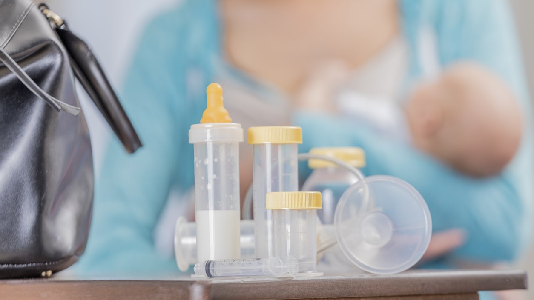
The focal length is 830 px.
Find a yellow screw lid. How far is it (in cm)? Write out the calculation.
Location: (339, 154)
Edge pixels: (308, 161), (365, 155)
Size in the image = √((365 - 308)² + (161 - 155)²) = 57 px
Actual size ≈ 5.0 cm
Depth = focal length · actual size / size in the image = 830 · 5.0 / 57 = 72.8 cm
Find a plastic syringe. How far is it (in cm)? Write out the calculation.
Location: (248, 267)
Edge pixels: (194, 268), (298, 266)
Size in the image = √((298 - 194)² + (268 - 266)²) = 104 px
Actual size ≈ 6.7 cm
Depth = focal length · actual size / size in the image = 830 · 6.7 / 104 = 53.5 cm
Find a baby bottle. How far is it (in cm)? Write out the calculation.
Location: (216, 179)
Edge pixels: (214, 83), (218, 258)
Size in the image = √((218 - 214)² + (258 - 83)²) = 175 px
Actual size ≈ 12.1 cm
Depth = focal length · actual size / size in the image = 830 · 12.1 / 175 = 57.4 cm
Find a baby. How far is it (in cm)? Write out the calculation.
Location: (439, 117)
Edge pixels: (300, 94), (519, 131)
Size in the image = √((519 - 300)² + (131 - 94)²) = 222 px
Actual size ≈ 29.5 cm
Depth = focal length · actual size / size in the image = 830 · 29.5 / 222 = 110.3 cm
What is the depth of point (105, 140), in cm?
117.6
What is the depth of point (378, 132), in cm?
112.3
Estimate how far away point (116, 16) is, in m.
1.216
